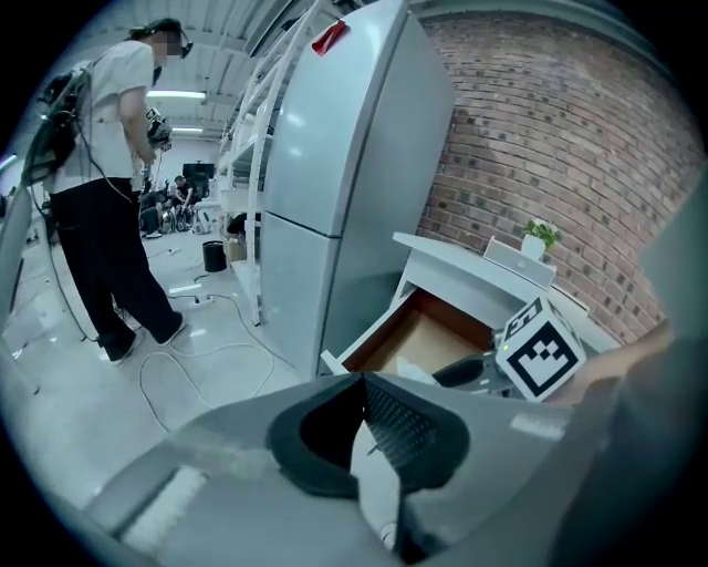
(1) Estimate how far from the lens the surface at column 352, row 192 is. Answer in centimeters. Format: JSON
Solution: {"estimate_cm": 37.8}
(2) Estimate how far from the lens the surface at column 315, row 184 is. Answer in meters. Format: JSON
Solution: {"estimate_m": 0.382}
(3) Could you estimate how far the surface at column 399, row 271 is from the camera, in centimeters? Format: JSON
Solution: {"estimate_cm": 83.7}
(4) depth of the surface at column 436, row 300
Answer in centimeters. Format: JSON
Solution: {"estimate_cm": 40.8}
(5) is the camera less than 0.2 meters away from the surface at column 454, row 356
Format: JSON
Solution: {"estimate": false}
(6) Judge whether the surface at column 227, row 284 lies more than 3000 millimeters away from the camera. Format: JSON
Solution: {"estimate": false}
